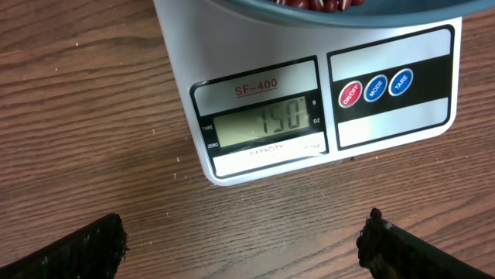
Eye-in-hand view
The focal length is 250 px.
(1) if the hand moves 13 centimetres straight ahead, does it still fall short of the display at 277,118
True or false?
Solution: false
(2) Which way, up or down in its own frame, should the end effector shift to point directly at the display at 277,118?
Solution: Go up.
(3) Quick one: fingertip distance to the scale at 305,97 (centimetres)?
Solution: approx 7.8 centimetres
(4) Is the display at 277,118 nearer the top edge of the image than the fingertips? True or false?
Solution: True.
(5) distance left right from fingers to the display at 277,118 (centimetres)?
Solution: Maybe 1.7 centimetres right.
